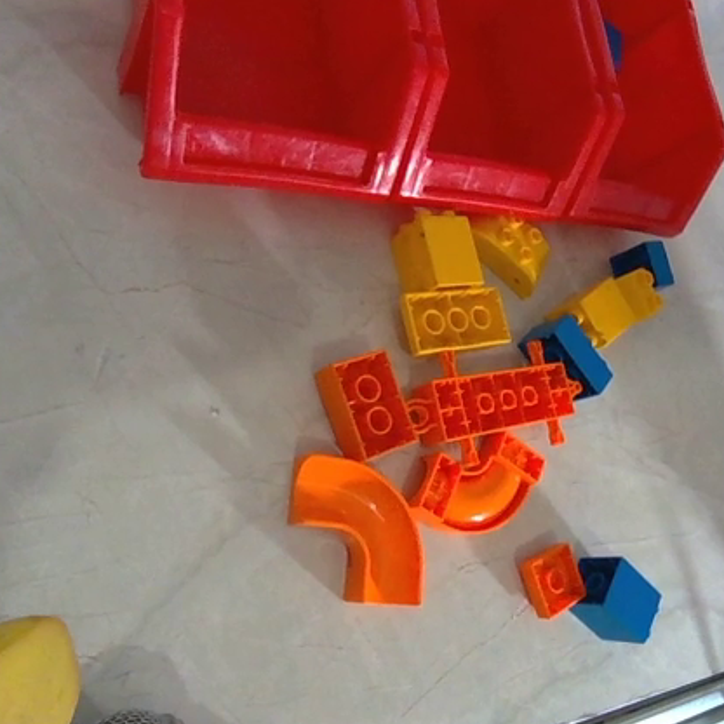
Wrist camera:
If you removed whichever of the blue brick at <618, 608> or the yellow brick at <444, 321> is further left in the image, which would remain?
the blue brick
Mirror this picture across its horizontal midline: is the blue brick at <618, 608> now left or right of centre?
right
